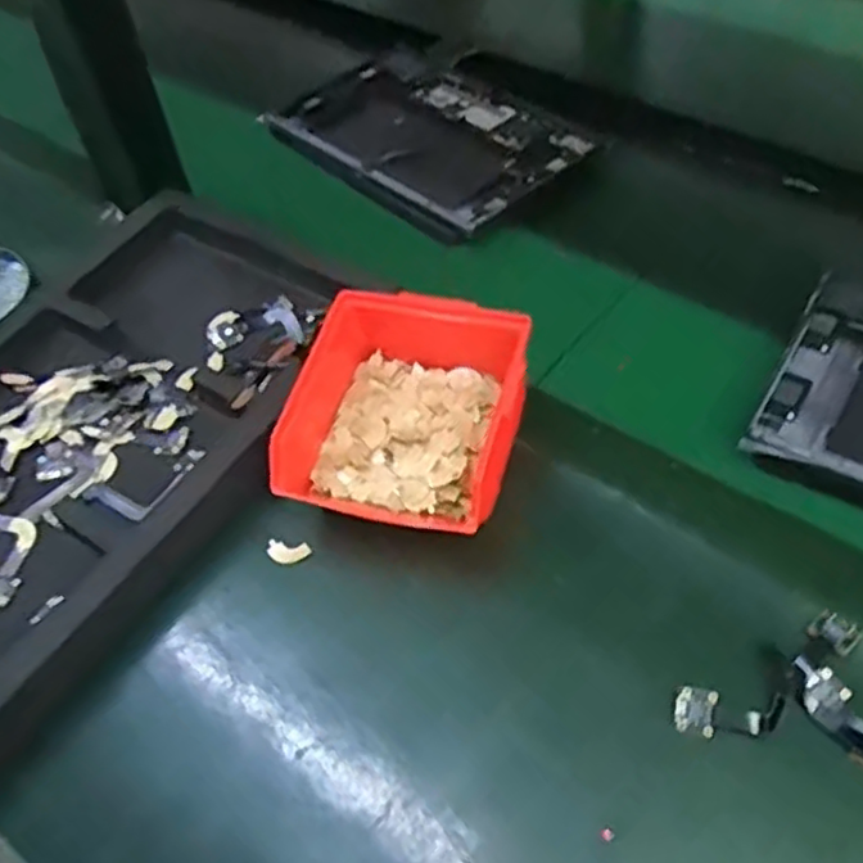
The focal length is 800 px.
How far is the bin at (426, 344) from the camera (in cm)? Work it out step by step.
Edges: (292, 383), (517, 433)
Physical size ≈ 13.9 cm
Size in pixels = √((517 - 292)² + (433 - 383)²) = 230 px
Depth = focal length · physical size / size in pixels = 800 · 13.9 / 230 = 48.3 cm
